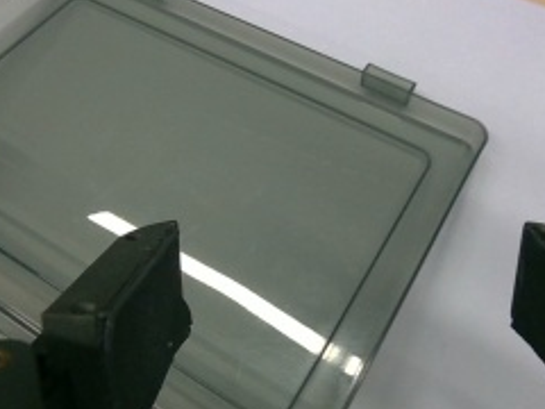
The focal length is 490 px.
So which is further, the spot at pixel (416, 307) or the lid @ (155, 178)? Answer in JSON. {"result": "lid @ (155, 178)"}
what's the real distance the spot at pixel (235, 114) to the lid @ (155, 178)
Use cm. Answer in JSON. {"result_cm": 4.0}
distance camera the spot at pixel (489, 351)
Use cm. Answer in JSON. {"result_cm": 15.5}
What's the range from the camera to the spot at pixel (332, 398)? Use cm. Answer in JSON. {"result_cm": 15.6}
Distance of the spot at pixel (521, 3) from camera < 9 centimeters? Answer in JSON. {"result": false}
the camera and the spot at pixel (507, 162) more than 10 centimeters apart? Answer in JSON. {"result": true}
